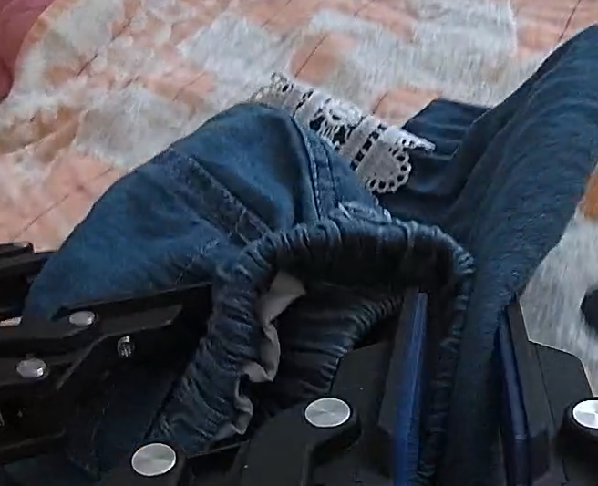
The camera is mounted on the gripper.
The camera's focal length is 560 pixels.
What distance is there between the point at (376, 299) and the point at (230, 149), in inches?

3.0 in

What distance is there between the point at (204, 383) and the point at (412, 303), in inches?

2.1 in

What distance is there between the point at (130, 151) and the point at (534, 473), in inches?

14.1 in

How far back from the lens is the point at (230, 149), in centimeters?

18.4 cm

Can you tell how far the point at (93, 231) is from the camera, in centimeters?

17.6 cm

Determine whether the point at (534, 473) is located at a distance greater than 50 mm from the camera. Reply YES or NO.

YES

